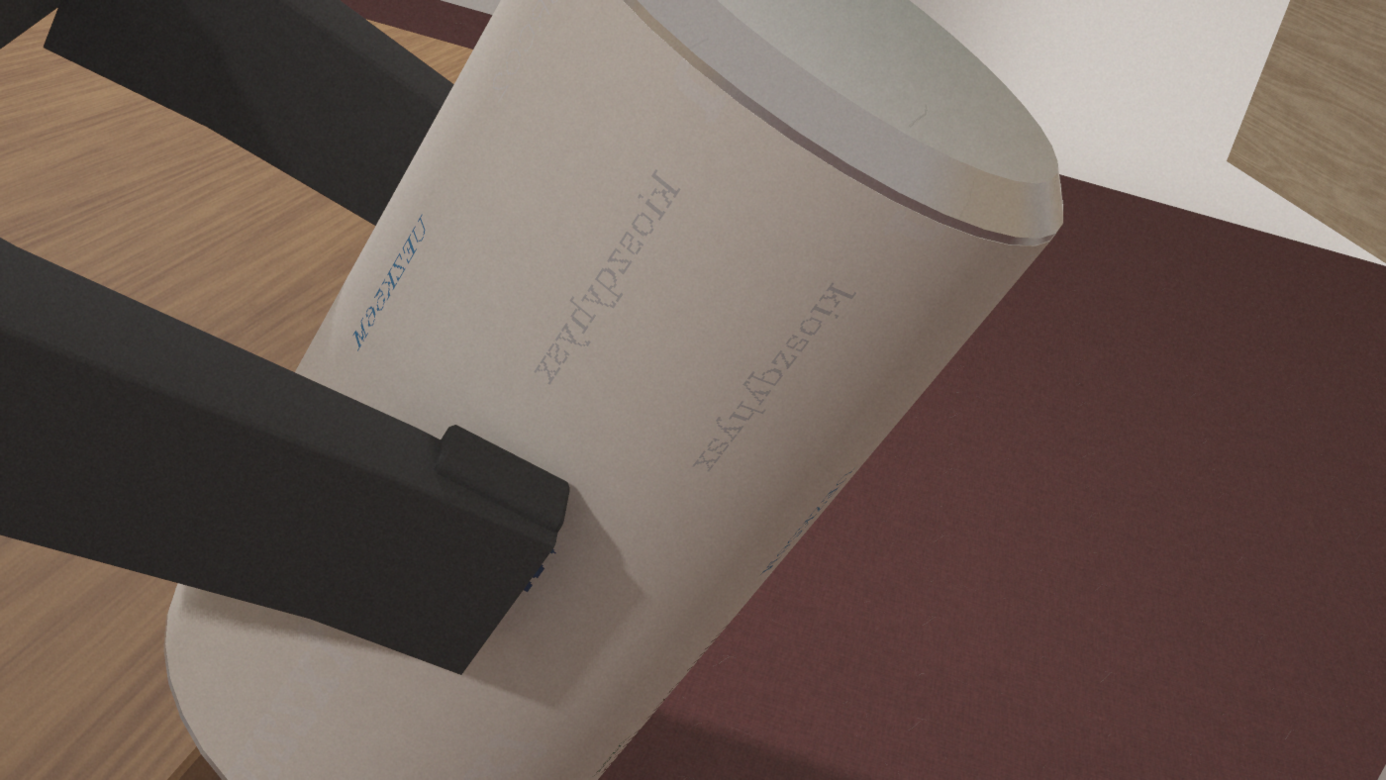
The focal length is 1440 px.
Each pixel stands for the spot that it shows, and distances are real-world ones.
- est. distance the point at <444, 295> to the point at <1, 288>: 4.3 centimeters
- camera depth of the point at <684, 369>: 14.5 centimeters
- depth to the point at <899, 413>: 16.4 centimeters
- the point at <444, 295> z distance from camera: 15.3 centimeters
